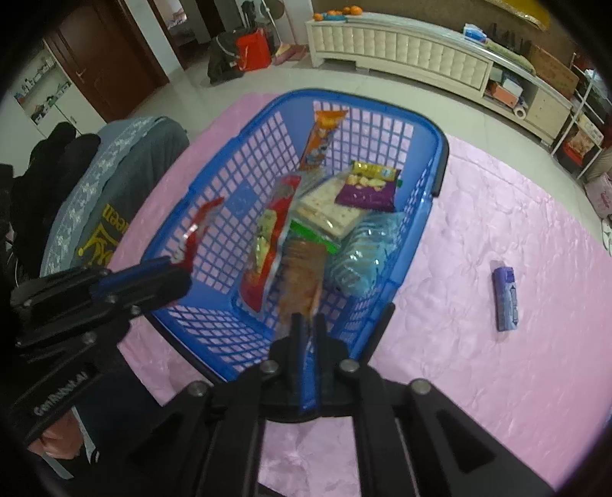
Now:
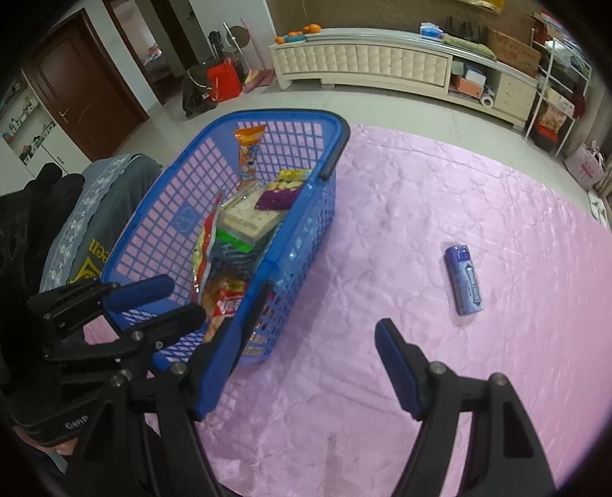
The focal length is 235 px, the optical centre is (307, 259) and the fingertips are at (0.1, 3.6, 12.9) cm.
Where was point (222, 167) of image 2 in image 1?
[286, 146]
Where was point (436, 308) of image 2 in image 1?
[480, 322]
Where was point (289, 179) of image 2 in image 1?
[368, 174]
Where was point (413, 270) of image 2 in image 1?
[466, 283]
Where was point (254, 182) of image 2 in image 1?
[320, 168]
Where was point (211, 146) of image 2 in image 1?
[279, 121]
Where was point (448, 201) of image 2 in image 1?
[497, 219]
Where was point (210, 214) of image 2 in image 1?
[278, 199]
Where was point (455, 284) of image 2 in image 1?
[499, 302]
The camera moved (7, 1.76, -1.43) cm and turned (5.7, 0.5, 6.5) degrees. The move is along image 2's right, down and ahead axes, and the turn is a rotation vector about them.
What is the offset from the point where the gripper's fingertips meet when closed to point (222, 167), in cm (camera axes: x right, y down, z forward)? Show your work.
Match in image 1: (286, 146)
Lens distortion: too large to triangulate
Depth by eye: about 27.4 cm
Right of the camera: about -11.1 cm
Down from the camera: about -12.0 cm
Offset = (right, down, depth) - fingertips = (-11.1, -12.0, 27.4) - (0.1, 3.6, 12.9) = (-11.2, -15.6, 14.5) cm
Would closing now pinch that exact spot? no
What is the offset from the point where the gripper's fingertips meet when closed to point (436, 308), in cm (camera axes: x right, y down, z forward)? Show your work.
Match in image 1: (480, 322)
Lens distortion: too large to triangulate
Depth by eye: about 21.8 cm
Right of the camera: about 13.7 cm
Down from the camera: about 5.2 cm
Offset = (right, down, depth) - fingertips = (13.7, 5.2, 21.8) - (0.1, 3.6, 12.9) = (13.6, 1.6, 8.9) cm
Would closing now pinch that exact spot? no
